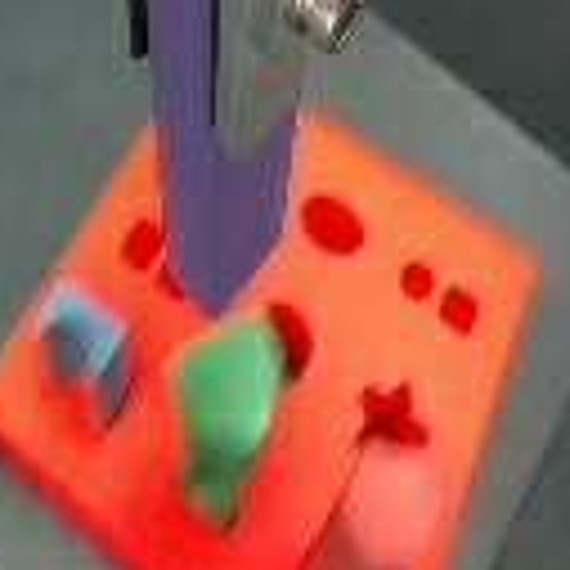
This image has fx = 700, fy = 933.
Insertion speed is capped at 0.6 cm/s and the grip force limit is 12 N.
The red-orange board at (437, 365) is how far from the camera? No need to be exact. Approximately 16 in.
Estimate the camera's range to the green peg at (222, 410). No need to be exact. Approximately 10 in.
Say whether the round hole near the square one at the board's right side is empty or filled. The round hole there is empty.
please estimate depth for the tall purple peg at (208, 118)
No need to be exact. Approximately 6 in.
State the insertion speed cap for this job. 0.6 cm/s
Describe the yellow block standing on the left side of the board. The block on the left side of the board is light blue, not yellow.
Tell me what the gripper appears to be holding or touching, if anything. The metal gripper appears to be against a tall purple piece.
